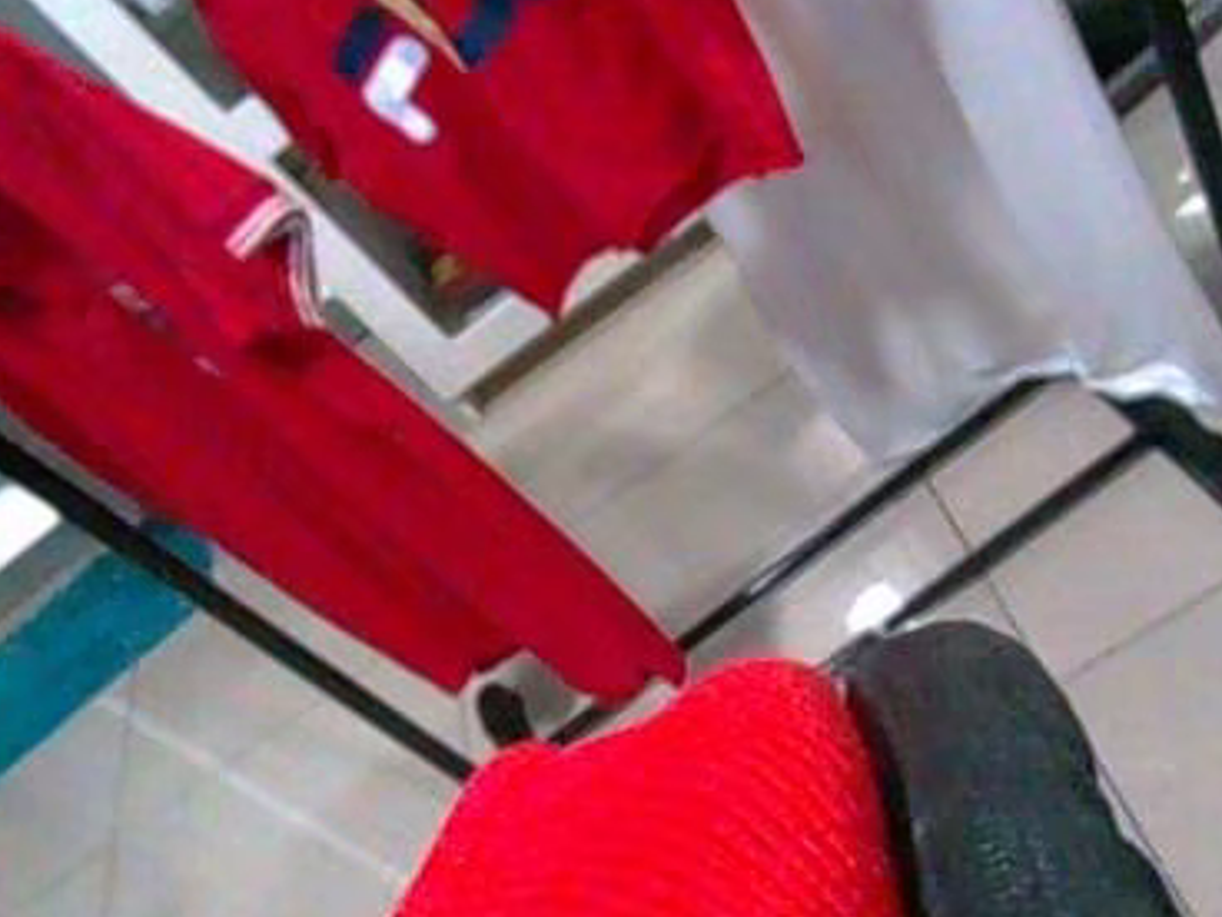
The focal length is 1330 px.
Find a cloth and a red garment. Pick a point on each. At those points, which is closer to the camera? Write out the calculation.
Cloth: pixel (967, 240), depth ~ 105.9 cm
Red garment: pixel (74, 247), depth ~ 77.6 cm
Compare the depths: 77.6 < 105.9
Answer: red garment
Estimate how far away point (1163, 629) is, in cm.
102.1
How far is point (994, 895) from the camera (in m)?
0.063
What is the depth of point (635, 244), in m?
0.886
